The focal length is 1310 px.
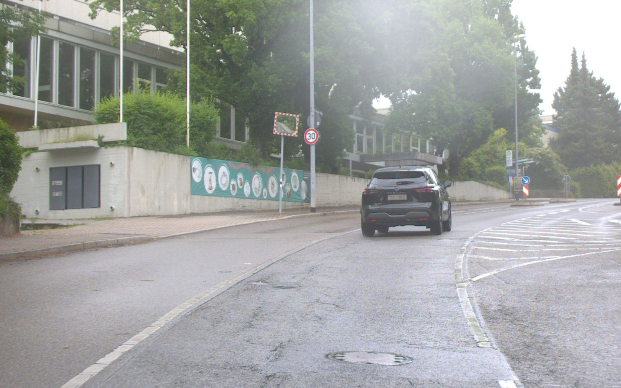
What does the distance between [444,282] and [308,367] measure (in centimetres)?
816

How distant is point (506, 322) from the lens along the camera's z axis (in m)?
13.7

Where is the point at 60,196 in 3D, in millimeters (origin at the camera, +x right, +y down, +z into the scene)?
(-8914, 95, 46774)

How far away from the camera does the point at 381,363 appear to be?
10.5 meters

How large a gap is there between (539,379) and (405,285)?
7576 mm

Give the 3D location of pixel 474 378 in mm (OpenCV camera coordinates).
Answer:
(1249, 1399, 9966)

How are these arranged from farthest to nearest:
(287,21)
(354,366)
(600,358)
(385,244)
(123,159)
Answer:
1. (287,21)
2. (123,159)
3. (385,244)
4. (600,358)
5. (354,366)

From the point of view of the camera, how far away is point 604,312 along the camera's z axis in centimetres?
1450

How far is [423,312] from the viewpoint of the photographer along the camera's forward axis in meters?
14.5

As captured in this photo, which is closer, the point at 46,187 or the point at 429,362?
the point at 429,362

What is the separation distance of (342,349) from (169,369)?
188 cm

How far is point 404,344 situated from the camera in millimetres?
12010

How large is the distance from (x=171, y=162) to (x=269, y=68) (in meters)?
8.50

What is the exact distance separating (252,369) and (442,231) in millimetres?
18849

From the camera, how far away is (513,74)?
78.7 meters

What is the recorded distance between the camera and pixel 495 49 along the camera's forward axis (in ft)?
255

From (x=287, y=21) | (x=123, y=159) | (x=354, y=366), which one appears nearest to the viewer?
(x=354, y=366)

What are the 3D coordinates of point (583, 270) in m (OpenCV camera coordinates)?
(4.04, 1.13, 19.30)

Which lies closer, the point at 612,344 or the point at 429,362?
the point at 429,362

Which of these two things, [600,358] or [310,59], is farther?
[310,59]

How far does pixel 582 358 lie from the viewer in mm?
11421

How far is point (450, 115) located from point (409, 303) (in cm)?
6327

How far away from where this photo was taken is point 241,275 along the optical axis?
1952 centimetres
